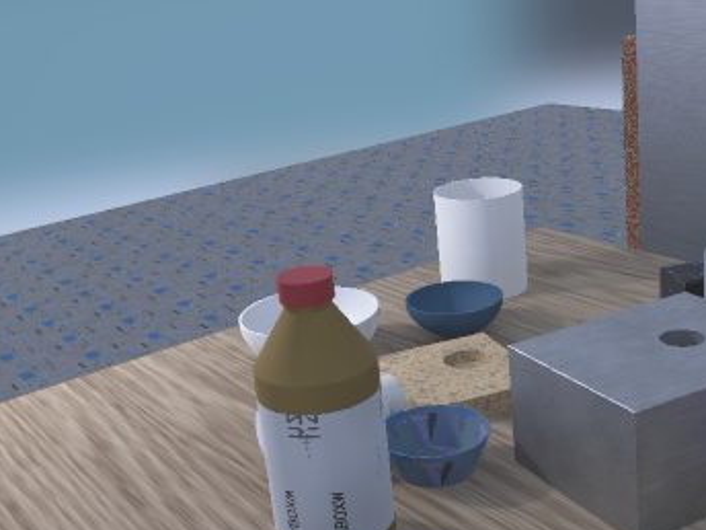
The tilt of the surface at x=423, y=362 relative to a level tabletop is 0 deg.
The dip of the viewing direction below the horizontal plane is 18 deg.
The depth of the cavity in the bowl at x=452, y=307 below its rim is 0.024 m.
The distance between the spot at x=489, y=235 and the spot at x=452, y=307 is 0.074 m.
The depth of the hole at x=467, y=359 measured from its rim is 0.010 m.
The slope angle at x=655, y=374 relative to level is 0 deg.
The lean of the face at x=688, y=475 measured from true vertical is 0 deg.
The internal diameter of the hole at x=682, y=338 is 0.027 m.
